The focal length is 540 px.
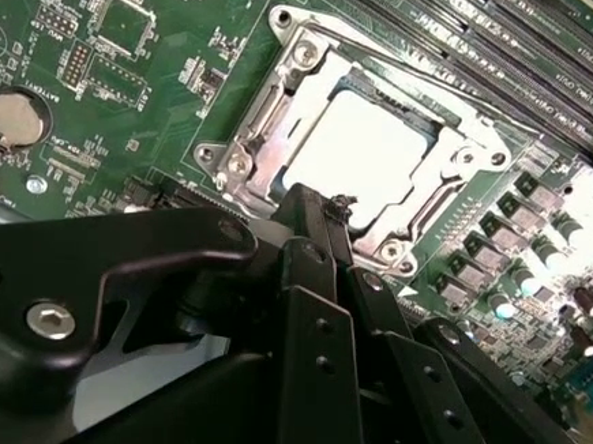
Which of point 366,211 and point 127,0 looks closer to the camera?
point 127,0

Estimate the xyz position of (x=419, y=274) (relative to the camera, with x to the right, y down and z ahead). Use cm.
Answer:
(5.1, 2.2, 22.9)

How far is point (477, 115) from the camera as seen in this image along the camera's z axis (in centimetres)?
19.7

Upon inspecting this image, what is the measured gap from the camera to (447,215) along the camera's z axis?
216 mm

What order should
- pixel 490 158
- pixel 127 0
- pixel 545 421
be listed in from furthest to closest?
pixel 490 158 → pixel 127 0 → pixel 545 421

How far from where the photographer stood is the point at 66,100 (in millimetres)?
195

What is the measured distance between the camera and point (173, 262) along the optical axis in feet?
0.31

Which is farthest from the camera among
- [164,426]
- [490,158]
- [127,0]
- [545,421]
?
[490,158]

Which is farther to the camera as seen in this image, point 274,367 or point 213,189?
point 213,189

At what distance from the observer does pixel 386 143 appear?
195 millimetres

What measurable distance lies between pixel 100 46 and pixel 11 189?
70mm

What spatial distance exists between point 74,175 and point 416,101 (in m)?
0.13

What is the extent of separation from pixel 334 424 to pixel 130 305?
41 millimetres

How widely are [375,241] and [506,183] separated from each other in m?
0.05

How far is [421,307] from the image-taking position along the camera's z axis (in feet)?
0.78

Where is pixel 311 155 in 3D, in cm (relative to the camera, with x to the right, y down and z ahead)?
(0.5, -2.4, 19.7)

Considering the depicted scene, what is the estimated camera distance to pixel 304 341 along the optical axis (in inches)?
3.34

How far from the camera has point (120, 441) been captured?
6.2 cm

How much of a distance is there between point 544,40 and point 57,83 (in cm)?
16.9

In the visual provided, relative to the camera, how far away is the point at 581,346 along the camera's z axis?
235mm

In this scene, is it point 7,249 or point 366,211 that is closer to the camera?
point 7,249

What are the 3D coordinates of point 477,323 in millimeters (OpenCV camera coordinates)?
(80, 45, 240)
